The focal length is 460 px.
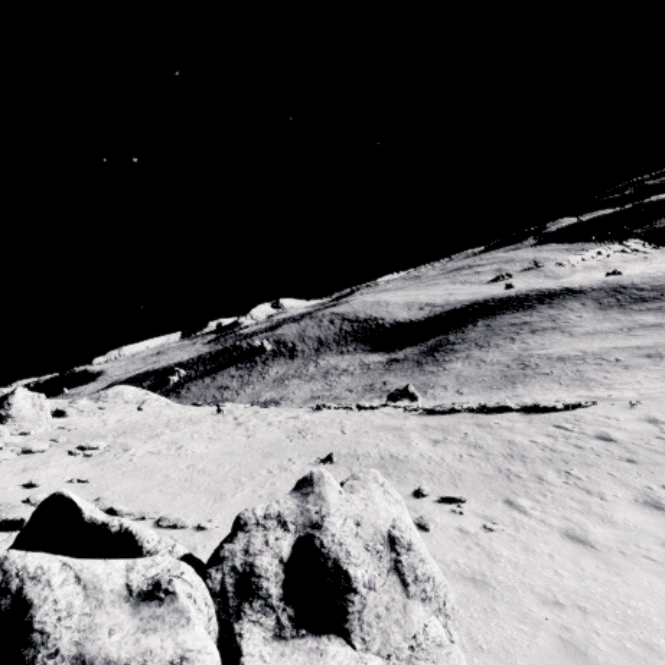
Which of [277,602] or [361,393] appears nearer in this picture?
[277,602]

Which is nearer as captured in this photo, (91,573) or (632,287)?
(91,573)

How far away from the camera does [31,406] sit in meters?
29.6

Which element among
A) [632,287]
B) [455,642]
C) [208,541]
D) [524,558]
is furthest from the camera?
[632,287]

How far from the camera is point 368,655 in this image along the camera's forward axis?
6.18 m

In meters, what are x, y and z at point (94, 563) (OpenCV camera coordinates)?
(-2.74, 2.65, 5.82)

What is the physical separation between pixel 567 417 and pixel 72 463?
20750 mm

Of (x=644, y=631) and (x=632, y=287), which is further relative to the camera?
(x=632, y=287)

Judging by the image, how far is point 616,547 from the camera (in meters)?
10.5

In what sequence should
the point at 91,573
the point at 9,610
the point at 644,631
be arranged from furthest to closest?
the point at 644,631 → the point at 91,573 → the point at 9,610

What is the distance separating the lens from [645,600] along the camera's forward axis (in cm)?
854

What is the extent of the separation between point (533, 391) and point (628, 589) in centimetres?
3152

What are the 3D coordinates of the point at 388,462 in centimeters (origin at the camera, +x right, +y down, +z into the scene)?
(216, 476, 1758)

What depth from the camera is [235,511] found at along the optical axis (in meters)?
13.4

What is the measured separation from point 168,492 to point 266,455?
17.2ft

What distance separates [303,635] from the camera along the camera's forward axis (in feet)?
20.5

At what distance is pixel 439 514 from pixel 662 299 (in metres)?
68.8

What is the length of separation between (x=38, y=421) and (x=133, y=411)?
23.5 ft

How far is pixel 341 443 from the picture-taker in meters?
20.8

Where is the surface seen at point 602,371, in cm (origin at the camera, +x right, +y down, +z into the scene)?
(2308, 327, 3846)

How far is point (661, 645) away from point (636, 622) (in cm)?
58

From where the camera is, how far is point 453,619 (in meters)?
7.32

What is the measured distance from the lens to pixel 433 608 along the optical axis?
707 cm
